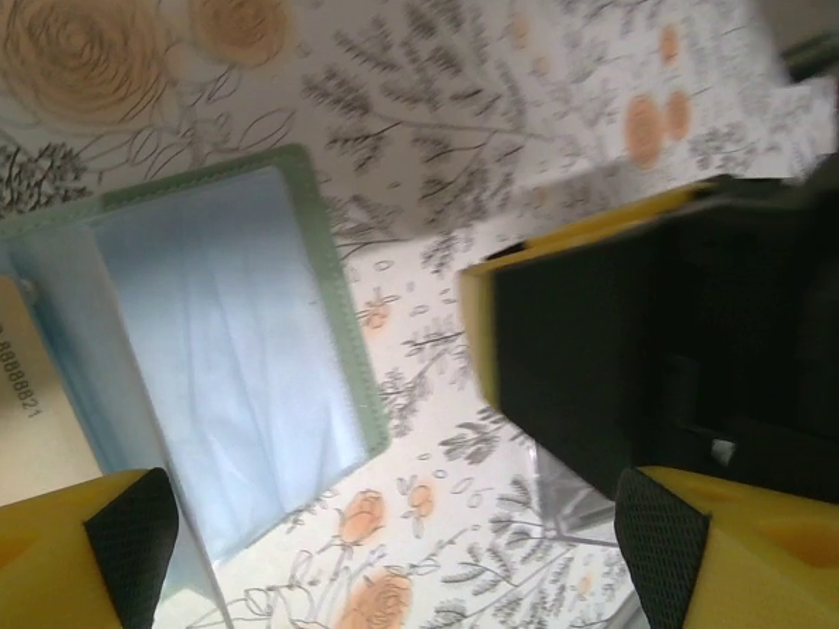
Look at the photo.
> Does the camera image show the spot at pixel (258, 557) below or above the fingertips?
below
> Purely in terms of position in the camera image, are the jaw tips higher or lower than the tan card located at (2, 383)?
lower
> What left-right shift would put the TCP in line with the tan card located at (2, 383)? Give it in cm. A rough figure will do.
8 cm to the left
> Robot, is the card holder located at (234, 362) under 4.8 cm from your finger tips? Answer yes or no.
no
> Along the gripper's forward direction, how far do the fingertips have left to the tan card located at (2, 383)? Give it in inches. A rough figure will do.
1 in
